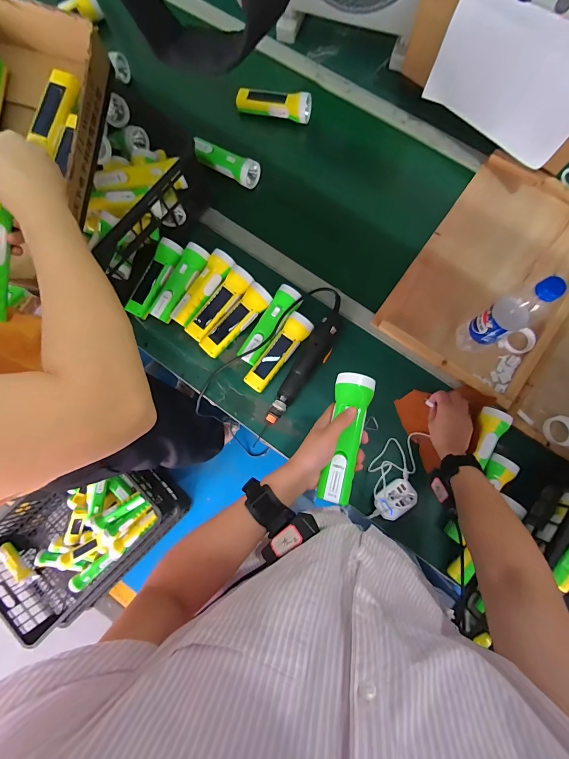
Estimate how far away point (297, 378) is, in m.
0.61
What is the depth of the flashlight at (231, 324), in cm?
65.3
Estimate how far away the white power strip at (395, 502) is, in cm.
59.1
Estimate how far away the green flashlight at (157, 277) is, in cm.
66.6
